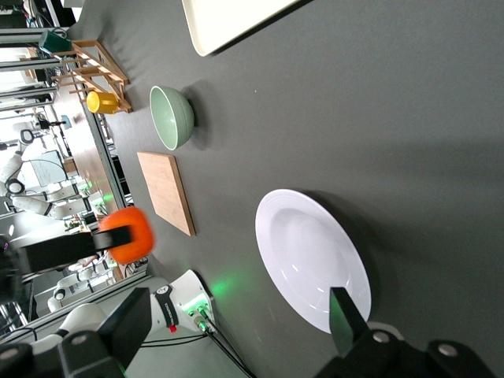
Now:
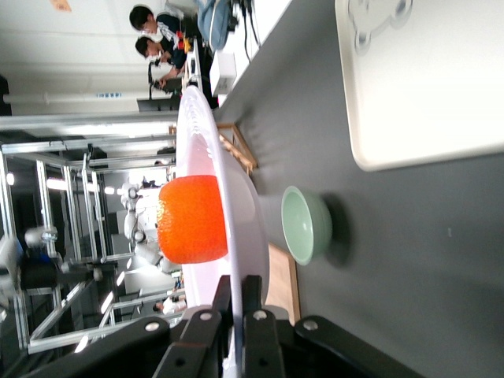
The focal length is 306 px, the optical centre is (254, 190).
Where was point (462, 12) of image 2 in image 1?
out of view
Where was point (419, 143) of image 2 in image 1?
[231, 27]
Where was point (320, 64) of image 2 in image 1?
out of view
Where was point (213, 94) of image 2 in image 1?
[64, 5]
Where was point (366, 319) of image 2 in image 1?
[225, 180]
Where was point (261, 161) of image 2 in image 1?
[131, 74]
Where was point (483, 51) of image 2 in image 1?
out of view
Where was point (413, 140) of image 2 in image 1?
[228, 25]
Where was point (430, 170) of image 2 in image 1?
[240, 47]
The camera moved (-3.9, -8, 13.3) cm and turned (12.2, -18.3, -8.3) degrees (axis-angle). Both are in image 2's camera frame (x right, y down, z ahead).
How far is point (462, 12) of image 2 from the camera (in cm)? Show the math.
Same point in image 1: out of view, so can't triangulate
Estimated depth ~ 26.6 cm
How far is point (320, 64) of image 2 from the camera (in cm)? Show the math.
Same point in image 1: out of view, so can't triangulate
Estimated depth ~ 51.2 cm
